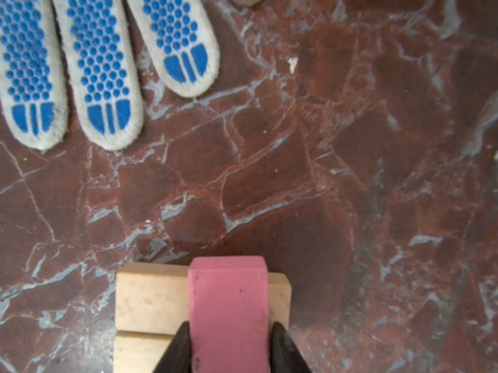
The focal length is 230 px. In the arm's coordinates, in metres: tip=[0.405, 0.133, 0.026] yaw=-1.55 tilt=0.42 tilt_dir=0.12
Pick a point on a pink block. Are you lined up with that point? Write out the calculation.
Pink block: pixel (228, 314)
Where the gripper would land: (226, 333)
Error right in the image ~ 0.001 m
Error up in the image ~ 0.013 m
Image right, in the arm's axes = (cos(yaw), sin(yaw)) = (cos(-1.55), sin(-1.55)) = (0.021, -1.000)
Image up, in the arm's axes = (-sin(yaw), cos(yaw)) = (1.000, 0.021)
Move = error right * image right + error up * image up = 0.001 * (0.021, -1.000) + 0.013 * (1.000, 0.021) = (0.013, -0.001) m
Target = tip + move = (0.405, 0.133) + (0.013, -0.001) = (0.418, 0.132) m
Length of the move = sqrt(0.013**2 + (-0.001)**2) = 0.013 m
Lined up (within 0.02 m)? 0.013 < 0.02, so yes
